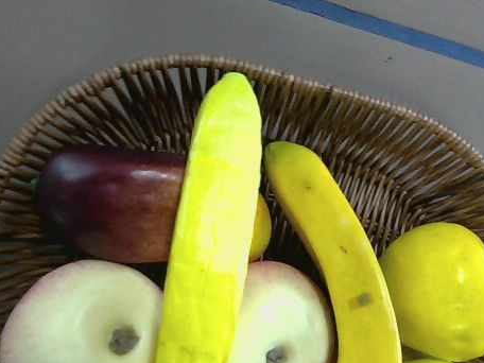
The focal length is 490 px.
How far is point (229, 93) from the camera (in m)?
0.234
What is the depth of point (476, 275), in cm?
25.4
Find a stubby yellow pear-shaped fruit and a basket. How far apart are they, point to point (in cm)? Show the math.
Stubby yellow pear-shaped fruit: pixel (453, 306), depth ~ 25.2 cm
Basket: pixel (407, 172), depth ~ 30.2 cm
Difference in the image plane ~ 7.4 cm
Depth difference = 30.2 - 25.2 = 5.0 cm
Distance = sqrt(difference in the image plane**2 + depth difference**2) = sqrt(7.4**2 + 5.0**2) = 8.9 cm
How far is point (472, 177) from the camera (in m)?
0.286
